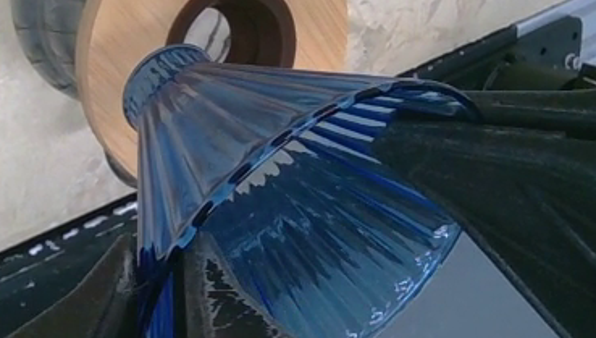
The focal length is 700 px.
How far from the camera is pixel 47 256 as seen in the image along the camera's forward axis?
368 millimetres

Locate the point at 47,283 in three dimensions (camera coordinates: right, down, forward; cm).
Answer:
(-13.9, 6.4, 37.4)

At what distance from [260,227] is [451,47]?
1.217 ft

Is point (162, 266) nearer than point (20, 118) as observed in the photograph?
Yes

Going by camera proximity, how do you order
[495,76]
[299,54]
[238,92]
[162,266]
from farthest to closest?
[495,76], [299,54], [238,92], [162,266]

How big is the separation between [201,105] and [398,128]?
0.159 ft

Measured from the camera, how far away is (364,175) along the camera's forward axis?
18.7 cm

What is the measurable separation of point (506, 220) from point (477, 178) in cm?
1.3

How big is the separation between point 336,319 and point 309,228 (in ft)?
0.079

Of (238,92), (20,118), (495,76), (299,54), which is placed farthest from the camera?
(495,76)

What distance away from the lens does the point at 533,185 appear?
160mm

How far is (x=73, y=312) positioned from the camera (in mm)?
98

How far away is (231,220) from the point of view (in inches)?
7.13

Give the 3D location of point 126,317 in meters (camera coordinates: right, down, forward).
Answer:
(-0.027, 0.023, 0.108)

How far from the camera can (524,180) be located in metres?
0.160

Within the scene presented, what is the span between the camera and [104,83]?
23.7 cm

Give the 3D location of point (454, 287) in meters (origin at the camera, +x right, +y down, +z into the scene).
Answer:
(0.132, 0.100, 0.627)

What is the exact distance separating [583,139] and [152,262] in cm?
9.1

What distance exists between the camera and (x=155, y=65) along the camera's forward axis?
19.2 centimetres

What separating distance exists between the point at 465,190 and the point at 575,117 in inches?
1.17

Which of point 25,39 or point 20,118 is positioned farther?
point 20,118

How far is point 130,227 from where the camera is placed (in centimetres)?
39.6
